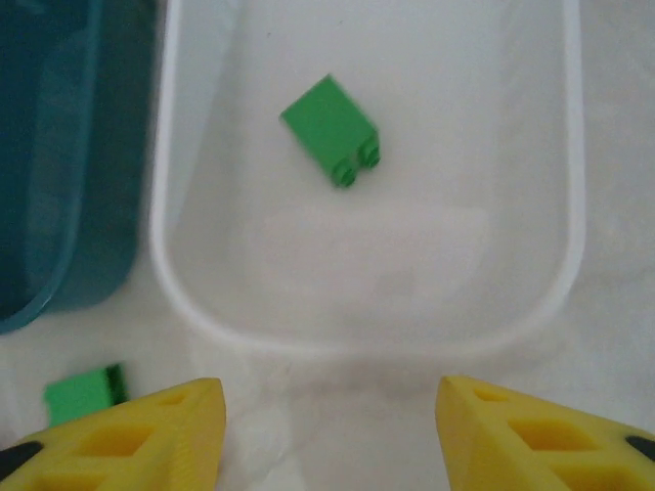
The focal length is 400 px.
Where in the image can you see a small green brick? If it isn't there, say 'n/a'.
(331, 130)
